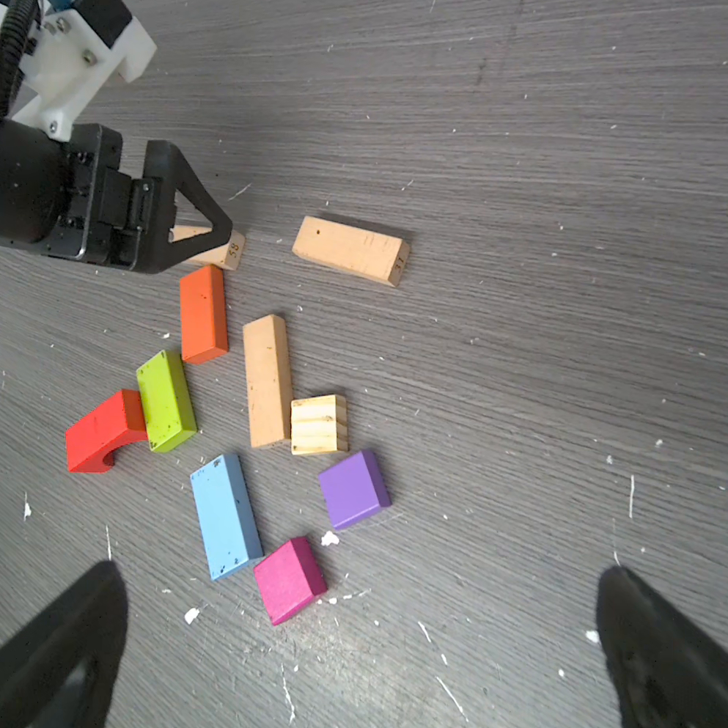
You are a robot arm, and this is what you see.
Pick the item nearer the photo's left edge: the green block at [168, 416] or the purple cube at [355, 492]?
the green block
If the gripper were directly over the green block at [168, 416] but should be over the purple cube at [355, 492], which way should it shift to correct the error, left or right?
right
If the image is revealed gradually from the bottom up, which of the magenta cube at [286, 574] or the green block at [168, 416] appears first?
the magenta cube
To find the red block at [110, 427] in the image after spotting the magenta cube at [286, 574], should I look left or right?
left
